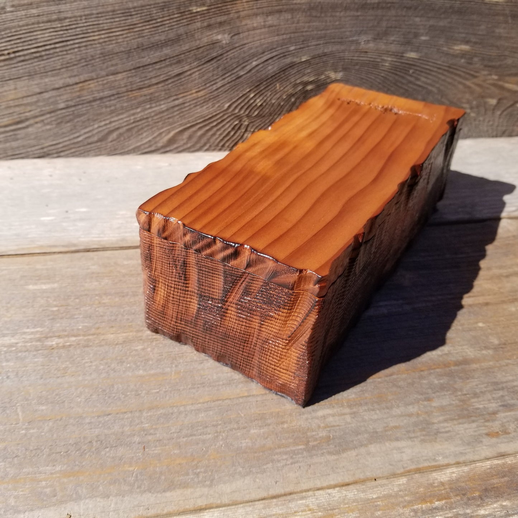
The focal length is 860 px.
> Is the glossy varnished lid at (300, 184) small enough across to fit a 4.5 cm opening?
no
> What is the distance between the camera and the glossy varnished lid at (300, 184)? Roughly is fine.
17 in
